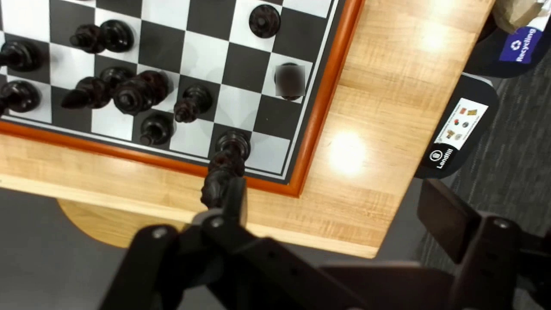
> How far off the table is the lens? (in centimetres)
It's 31.8cm up.
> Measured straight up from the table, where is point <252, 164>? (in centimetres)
It's 1.7cm up.
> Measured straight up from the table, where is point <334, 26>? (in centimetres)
It's 1.8cm up.
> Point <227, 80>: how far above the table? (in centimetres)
Its height is 1.5cm.
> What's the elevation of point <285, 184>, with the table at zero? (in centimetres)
Its height is 1.9cm.
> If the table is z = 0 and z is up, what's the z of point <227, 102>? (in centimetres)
Its height is 1.5cm.
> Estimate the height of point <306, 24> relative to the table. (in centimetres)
Its height is 1.7cm.
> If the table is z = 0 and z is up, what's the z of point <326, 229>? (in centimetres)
Its height is 0.0cm.
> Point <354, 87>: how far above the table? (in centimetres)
It's 0.0cm up.
